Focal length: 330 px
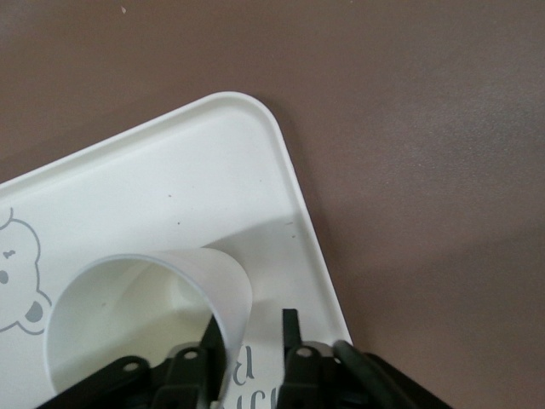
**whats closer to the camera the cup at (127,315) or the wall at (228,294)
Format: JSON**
{"estimate": "wall"}

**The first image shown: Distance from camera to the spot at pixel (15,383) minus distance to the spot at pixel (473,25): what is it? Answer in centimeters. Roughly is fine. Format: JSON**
{"estimate_cm": 5}

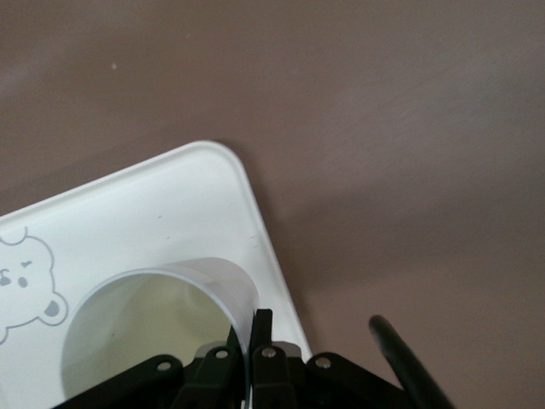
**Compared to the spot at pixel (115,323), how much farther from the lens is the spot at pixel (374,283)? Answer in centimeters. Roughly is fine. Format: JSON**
{"estimate_cm": 8}

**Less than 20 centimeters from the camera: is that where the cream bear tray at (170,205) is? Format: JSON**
{"estimate": false}

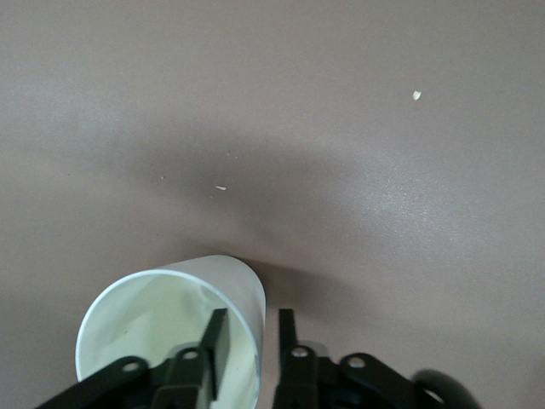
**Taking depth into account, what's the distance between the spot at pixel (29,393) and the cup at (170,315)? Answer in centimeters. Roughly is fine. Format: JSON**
{"estimate_cm": 13}

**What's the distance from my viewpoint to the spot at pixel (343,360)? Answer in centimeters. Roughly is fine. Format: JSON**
{"estimate_cm": 11}

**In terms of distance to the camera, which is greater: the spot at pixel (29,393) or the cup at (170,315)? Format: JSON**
{"estimate": "spot at pixel (29,393)"}

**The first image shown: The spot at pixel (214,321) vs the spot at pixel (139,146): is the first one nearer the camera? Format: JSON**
{"estimate": true}

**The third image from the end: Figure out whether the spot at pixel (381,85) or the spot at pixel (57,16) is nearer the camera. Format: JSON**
{"estimate": "spot at pixel (381,85)"}

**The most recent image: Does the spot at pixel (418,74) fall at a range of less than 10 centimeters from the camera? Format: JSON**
{"estimate": false}

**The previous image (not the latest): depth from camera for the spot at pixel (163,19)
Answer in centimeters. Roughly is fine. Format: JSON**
{"estimate_cm": 26}

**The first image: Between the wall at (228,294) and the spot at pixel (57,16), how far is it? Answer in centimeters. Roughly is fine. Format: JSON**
{"estimate_cm": 22}

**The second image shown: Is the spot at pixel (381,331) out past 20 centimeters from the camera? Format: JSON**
{"estimate": false}

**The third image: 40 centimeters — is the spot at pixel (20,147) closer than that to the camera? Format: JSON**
{"estimate": true}

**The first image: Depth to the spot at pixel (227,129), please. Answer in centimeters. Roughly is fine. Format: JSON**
{"estimate_cm": 20}

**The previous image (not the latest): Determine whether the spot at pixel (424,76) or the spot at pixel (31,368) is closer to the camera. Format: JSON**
{"estimate": "spot at pixel (424,76)"}

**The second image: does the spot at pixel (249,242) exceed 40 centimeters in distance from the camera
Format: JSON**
{"estimate": false}

